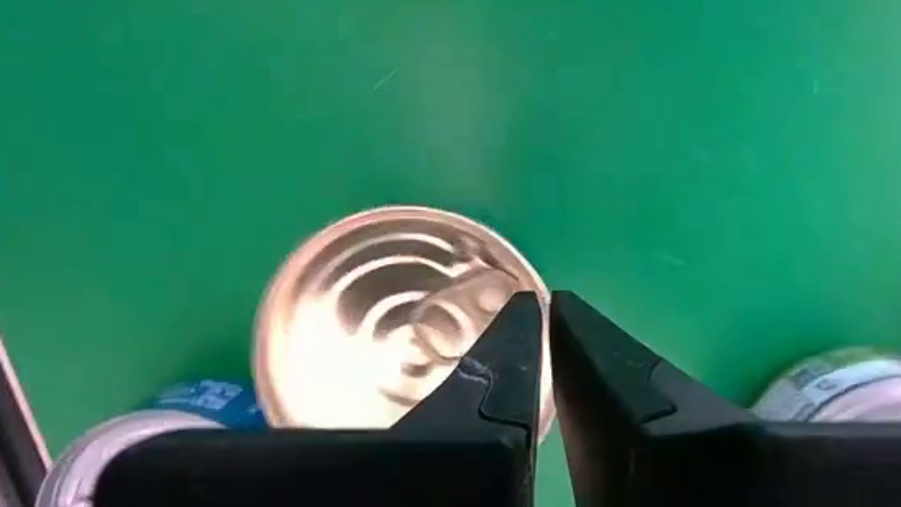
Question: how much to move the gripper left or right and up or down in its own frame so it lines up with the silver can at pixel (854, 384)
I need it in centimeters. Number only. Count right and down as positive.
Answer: +9.5, +4.3

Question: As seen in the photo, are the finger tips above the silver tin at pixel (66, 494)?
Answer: yes

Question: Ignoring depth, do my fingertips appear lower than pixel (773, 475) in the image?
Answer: no

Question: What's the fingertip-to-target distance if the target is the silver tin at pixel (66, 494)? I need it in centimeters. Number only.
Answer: 17.2

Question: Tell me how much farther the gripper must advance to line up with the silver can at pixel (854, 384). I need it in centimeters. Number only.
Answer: 3.8

